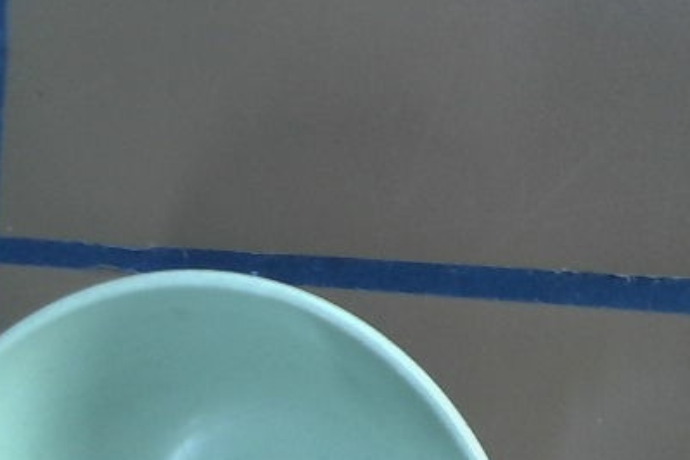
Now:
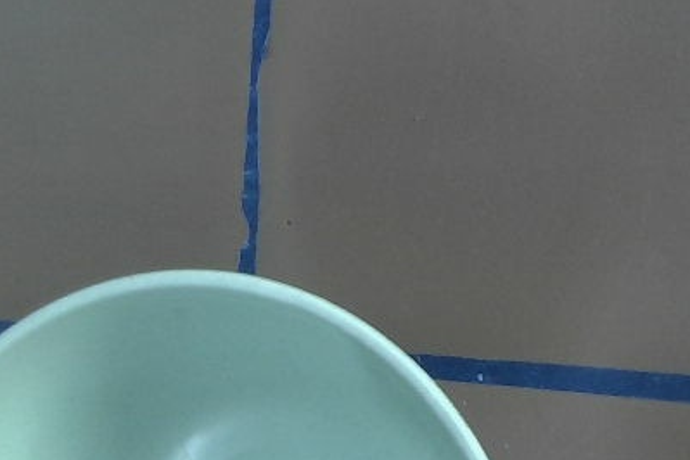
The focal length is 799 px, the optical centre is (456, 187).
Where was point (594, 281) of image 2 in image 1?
[387, 158]
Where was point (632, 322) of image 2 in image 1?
[428, 206]
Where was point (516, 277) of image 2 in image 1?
[299, 155]
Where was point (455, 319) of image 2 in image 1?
[228, 206]
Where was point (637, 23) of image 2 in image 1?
out of view
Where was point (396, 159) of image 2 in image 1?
[167, 16]
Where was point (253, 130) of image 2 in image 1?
out of view
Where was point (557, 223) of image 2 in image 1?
[349, 91]
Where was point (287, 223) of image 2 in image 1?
[38, 95]
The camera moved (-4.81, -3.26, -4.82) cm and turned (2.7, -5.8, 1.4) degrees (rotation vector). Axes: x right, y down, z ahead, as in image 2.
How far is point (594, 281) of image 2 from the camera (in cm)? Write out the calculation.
Match in image 1: (387, 158)
Lens distortion: small
Corrected for the turn = (387, 158) rotated by (-2.7, 5.8, -1.4) degrees = (468, 196)
Disparity in x = 468 - 594 = -126 px
Pixels from centre = 468 - 456 = 12 px
Depth = (focal length × move right - pixels from centre × move ahead) / disparity = (799 × (-4.81) - 12 × (-4.82)) / (-126) = (-3843.19 - (-57.84)) / (-126) = -3785.35 / (-126) = 30.0 cm
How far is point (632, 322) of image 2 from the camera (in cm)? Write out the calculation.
Match in image 1: (428, 206)
Lens distortion: small
Corrected for the turn = (428, 206) rotated by (-2.7, 5.8, -1.4) degrees = (510, 244)
Disparity in x = 510 - 632 = -122 px
Pixels from centre = 510 - 456 = 54 px
Depth = (focal length × move right - pixels from centre × move ahead) / disparity = (799 × (-4.81) - 54 × (-4.82)) / (-122) = (-3843.19 - (-260.28)) / (-122) = -3582.91 / (-122) = 29.4 cm
